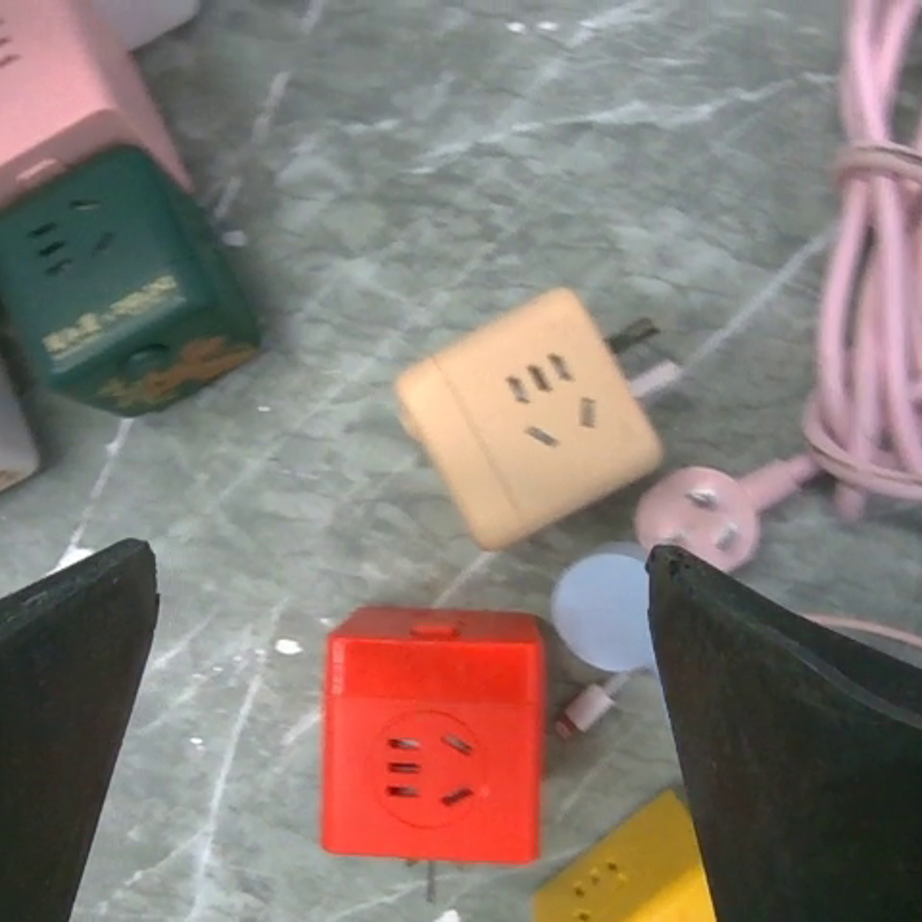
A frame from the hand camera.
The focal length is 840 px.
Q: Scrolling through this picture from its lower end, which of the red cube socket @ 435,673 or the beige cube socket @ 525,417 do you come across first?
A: the red cube socket
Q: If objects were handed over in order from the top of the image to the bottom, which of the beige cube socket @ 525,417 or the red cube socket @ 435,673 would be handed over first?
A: the beige cube socket
